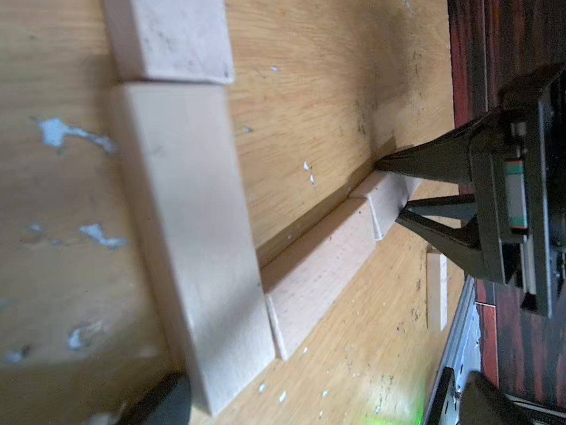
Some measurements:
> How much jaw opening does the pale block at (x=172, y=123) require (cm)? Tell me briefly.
Edge to edge, the pale block at (x=172, y=123) spans 3.1cm.
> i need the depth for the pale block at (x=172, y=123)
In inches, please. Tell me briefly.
The distance from the camera to the pale block at (x=172, y=123) is 3.3in.
